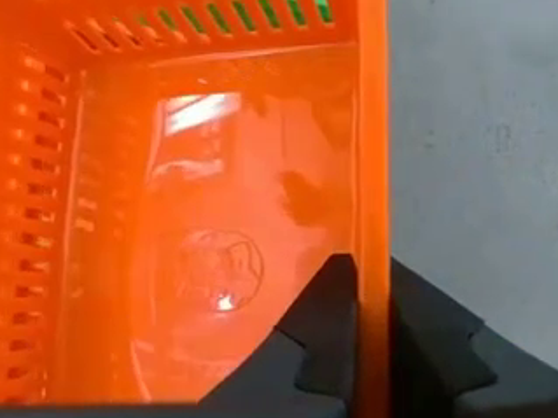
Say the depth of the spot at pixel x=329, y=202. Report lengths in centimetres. 17.8
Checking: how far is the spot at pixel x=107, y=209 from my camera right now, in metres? 0.199
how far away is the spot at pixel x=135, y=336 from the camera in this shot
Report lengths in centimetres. 18.7
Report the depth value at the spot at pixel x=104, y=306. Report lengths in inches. 7.6
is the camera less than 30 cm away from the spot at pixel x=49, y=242 Yes.
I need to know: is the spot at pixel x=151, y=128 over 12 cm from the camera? Yes.
